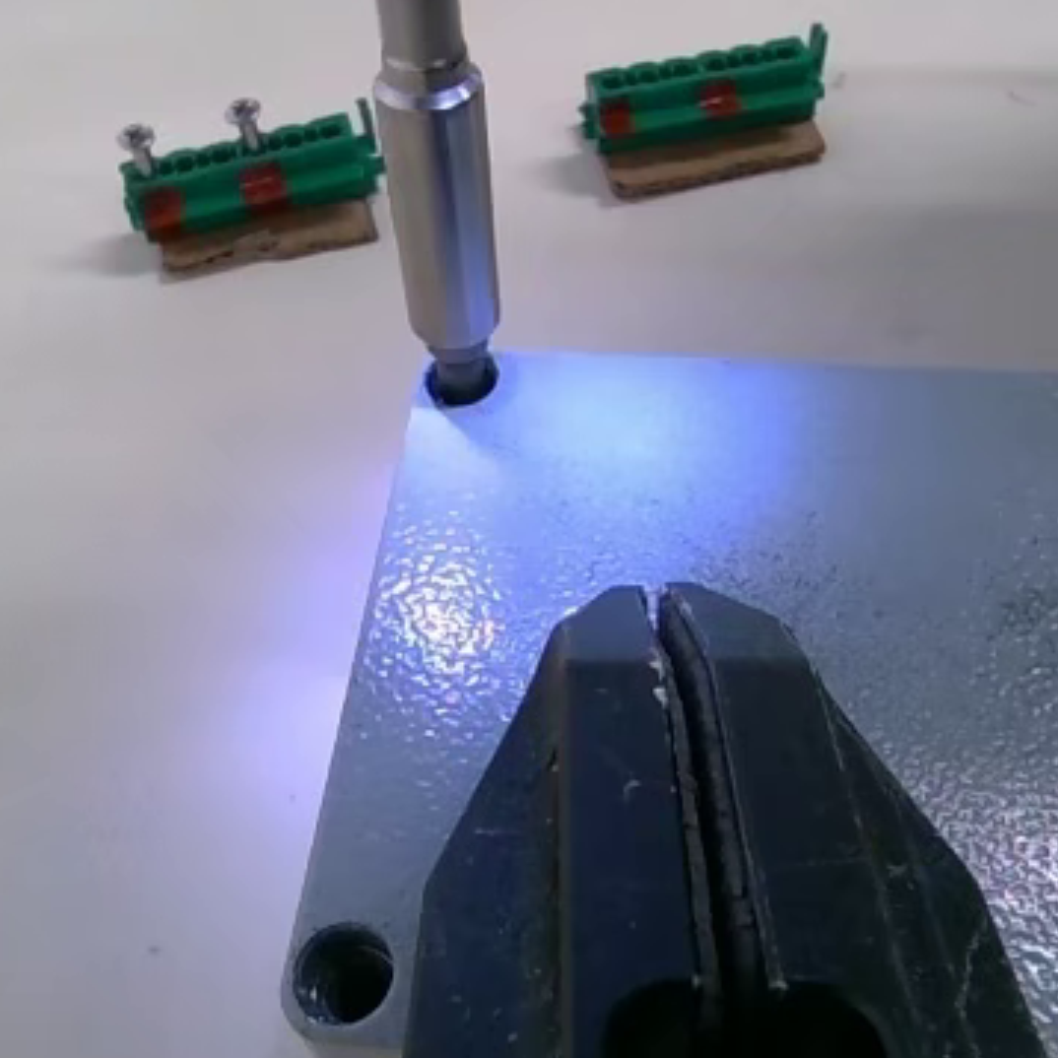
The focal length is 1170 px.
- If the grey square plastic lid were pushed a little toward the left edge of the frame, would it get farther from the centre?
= no
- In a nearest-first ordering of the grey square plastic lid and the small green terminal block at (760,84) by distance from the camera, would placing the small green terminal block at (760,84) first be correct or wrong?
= wrong
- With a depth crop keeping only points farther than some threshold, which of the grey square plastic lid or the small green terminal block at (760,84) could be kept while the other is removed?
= the small green terminal block
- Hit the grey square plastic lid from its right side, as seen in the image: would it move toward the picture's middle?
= yes
